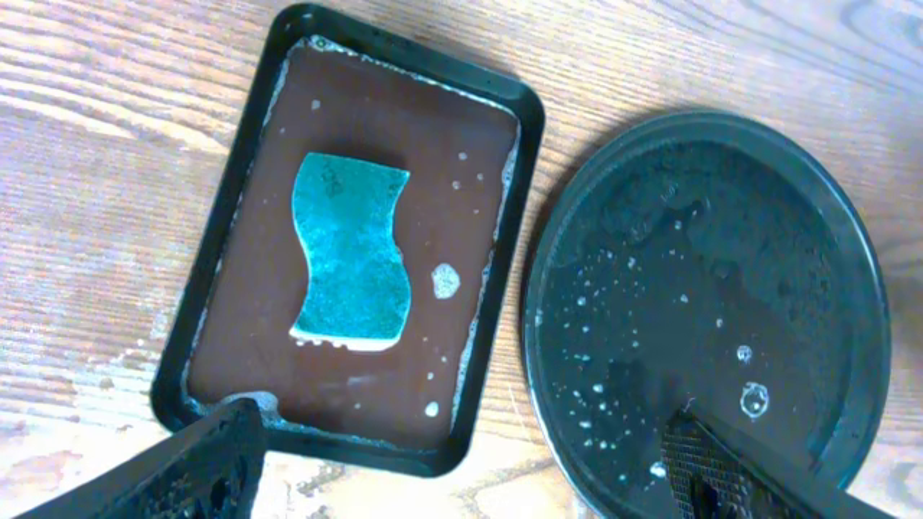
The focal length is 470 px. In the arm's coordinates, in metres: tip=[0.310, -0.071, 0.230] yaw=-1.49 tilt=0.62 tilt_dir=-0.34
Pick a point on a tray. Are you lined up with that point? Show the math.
Tray: at (721, 260)
Spot straight below the gripper: (367, 346)
Error right in the picture ≈ 0.298 m
Error up in the picture ≈ 0.068 m
Picture right, in the arm's axes = (cos(yaw), sin(yaw)) = (cos(-1.49), sin(-1.49)) = (0.081, -0.997)
Picture up, in the arm's axes = (-sin(yaw), cos(yaw)) = (0.997, 0.081)
Move = error right · picture right + error up · picture up = 0.298 · (0.081, -0.997) + 0.068 · (0.997, 0.081) = (0.092, -0.292) m
New position = tip + move = (0.310, -0.071) + (0.092, -0.292) = (0.402, -0.363) m
Distance to move = √(0.092² + (-0.292)²) = 0.306 m
Lined up (within 0.02 m)? 0.306 ≥ 0.02, so no
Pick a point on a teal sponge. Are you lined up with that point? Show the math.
Teal sponge: at (351, 253)
Spot straight below the gripper: (367, 346)
Error right in the picture ≈ -0.012 m
Error up in the picture ≈ 0.060 m
Picture right, in the arm's axes = (cos(yaw), sin(yaw)) = (cos(-1.49), sin(-1.49)) = (0.081, -0.997)
Picture up, in the arm's axes = (-sin(yaw), cos(yaw)) = (0.997, 0.081)
Move = error right · picture right + error up · picture up = -0.012 · (0.081, -0.997) + 0.060 · (0.997, 0.081) = (0.059, 0.017) m
New position = tip + move = (0.310, -0.071) + (0.059, 0.017) = (0.369, -0.054) m
Distance to move = √(0.059² + 0.017²) = 0.061 m
Lined up (within 0.02 m)? 0.061 ≥ 0.02, so no
